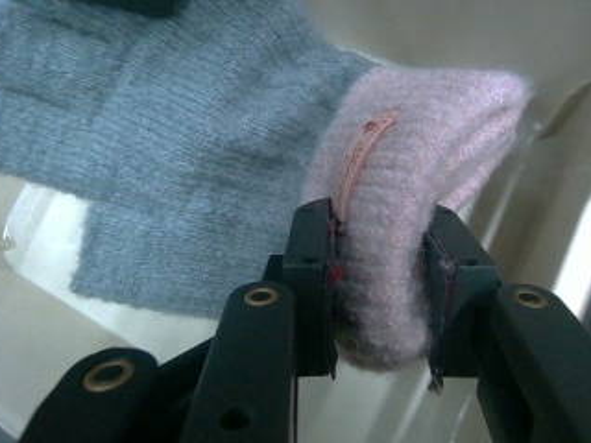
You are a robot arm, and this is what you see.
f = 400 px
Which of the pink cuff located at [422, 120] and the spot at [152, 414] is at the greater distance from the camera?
The pink cuff located at [422, 120] is further.
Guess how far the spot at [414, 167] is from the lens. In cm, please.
Around 8.8 cm.
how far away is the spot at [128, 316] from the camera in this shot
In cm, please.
Close to 20.3 cm.
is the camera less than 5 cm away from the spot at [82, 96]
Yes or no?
no
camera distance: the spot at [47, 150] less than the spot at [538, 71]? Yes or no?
yes
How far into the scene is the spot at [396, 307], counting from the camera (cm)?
Maybe 8.2 cm.
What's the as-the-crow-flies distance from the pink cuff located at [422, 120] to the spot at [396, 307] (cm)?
That's roughly 4.4 cm.
